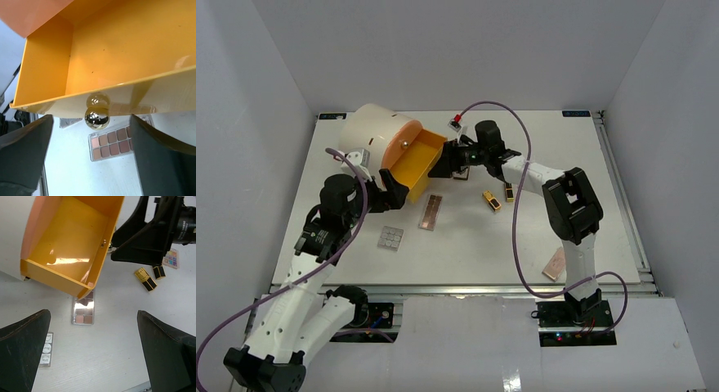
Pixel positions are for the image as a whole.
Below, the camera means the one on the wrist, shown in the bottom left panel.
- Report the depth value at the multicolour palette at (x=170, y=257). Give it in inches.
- That's 22.0 in.
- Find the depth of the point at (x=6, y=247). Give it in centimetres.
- Close to 19.2 cm.
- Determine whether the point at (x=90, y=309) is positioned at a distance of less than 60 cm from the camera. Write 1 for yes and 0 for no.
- 1
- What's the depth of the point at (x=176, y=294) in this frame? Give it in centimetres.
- The point at (x=176, y=294) sits about 53.1 cm away.
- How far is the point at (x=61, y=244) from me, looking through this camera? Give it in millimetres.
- Somewhere near 299 mm.
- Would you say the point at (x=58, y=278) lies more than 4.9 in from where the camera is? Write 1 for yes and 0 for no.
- 1
